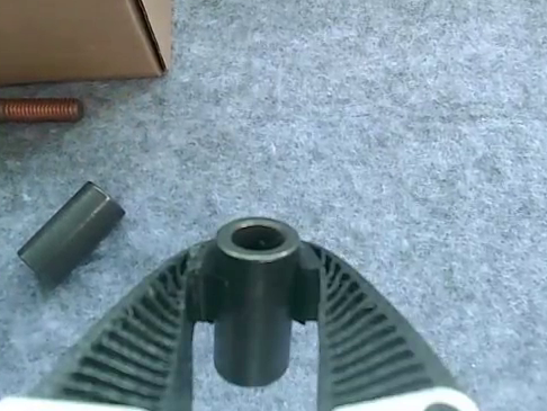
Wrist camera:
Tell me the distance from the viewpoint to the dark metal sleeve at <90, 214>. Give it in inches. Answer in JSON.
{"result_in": 7.0}

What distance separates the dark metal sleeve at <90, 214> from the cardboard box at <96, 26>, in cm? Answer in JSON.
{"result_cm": 6.6}

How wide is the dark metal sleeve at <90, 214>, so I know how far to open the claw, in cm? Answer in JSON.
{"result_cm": 1.8}

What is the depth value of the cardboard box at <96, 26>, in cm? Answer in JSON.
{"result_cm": 18.0}

